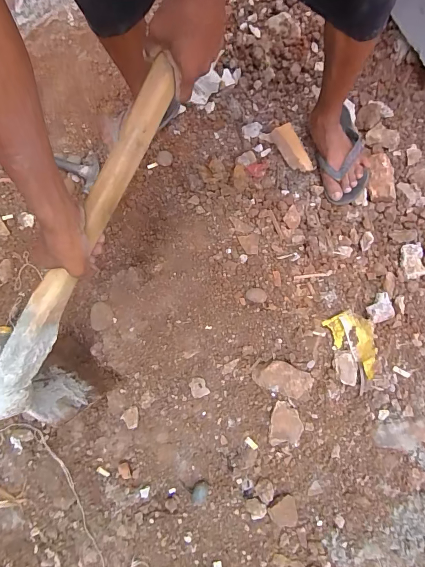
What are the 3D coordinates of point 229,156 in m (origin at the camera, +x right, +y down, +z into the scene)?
(0.043, -0.313, 0.840)

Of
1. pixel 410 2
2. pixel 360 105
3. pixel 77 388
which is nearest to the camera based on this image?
pixel 77 388

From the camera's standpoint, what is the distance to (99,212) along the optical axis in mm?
442

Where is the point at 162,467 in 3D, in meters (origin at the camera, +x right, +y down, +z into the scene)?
(-0.098, 0.364, 0.677)

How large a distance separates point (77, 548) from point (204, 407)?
0.34 m

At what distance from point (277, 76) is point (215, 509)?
995 millimetres

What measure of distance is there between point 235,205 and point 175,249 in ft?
0.58

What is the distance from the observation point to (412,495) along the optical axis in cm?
65.3

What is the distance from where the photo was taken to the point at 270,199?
31.57 inches

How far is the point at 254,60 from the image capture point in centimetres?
87.3

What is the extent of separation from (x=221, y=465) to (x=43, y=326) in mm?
437

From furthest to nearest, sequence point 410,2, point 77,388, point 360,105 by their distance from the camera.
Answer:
point 360,105 → point 410,2 → point 77,388

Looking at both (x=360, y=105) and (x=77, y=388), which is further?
(x=360, y=105)

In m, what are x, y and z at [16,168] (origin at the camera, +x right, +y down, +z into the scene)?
(-0.192, -0.112, 0.335)

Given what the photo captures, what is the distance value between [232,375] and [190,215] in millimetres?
375

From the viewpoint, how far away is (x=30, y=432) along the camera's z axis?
70.3 cm

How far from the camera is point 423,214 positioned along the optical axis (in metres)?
0.79

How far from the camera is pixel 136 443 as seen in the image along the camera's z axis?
0.68 meters

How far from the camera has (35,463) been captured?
68.6 centimetres

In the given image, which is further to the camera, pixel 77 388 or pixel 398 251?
pixel 398 251

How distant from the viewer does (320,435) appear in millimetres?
682

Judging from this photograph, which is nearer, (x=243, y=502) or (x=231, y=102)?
(x=243, y=502)

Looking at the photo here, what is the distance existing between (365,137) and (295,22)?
0.34 m
